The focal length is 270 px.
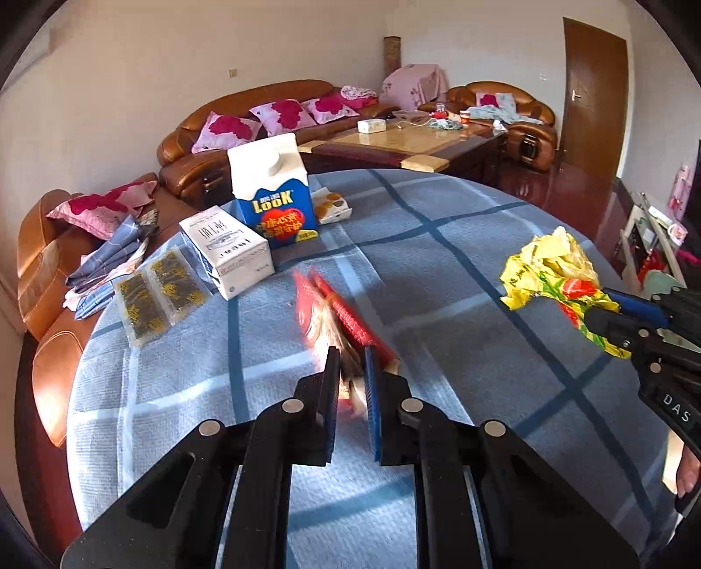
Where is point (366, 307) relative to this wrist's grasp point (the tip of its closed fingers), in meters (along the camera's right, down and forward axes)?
(0.012, -0.020, 0.069)

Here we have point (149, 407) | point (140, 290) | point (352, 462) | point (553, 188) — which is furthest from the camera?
point (553, 188)

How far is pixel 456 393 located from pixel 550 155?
2717mm

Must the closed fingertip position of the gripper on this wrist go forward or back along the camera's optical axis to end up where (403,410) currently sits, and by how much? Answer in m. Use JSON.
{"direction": "back", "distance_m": 0.057}

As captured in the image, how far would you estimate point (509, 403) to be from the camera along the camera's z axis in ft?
0.429

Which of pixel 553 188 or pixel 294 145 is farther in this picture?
pixel 553 188

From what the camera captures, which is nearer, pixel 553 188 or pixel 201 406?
pixel 201 406

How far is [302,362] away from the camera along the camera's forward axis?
0.562 ft

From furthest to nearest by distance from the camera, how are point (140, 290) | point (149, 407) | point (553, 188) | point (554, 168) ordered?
point (554, 168)
point (553, 188)
point (140, 290)
point (149, 407)

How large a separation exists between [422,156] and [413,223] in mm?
817

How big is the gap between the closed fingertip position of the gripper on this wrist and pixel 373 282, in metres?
0.096

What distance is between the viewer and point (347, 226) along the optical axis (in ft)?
0.932

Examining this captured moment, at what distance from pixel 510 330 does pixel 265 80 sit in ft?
9.753

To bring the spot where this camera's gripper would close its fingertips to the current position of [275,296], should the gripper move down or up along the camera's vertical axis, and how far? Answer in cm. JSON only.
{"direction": "up", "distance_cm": 2.8}

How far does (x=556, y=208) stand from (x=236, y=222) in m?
2.065

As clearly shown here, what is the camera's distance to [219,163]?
55.60 inches

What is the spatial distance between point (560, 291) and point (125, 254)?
100.6 cm

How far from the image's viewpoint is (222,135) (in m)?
1.554

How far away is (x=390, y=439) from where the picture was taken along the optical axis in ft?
0.219

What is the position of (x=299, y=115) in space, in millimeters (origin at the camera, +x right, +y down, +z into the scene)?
(-434, -1451, 1905)

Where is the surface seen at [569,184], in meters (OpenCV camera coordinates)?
(2.086, -0.993, 1.811)

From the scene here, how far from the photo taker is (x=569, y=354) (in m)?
0.142

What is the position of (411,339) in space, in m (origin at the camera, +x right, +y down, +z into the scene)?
(0.040, 0.034, 0.175)

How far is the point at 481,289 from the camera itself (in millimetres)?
202

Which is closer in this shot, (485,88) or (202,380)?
(202,380)

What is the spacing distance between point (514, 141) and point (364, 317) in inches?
104.06

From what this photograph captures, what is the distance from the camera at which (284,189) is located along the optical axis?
237 millimetres
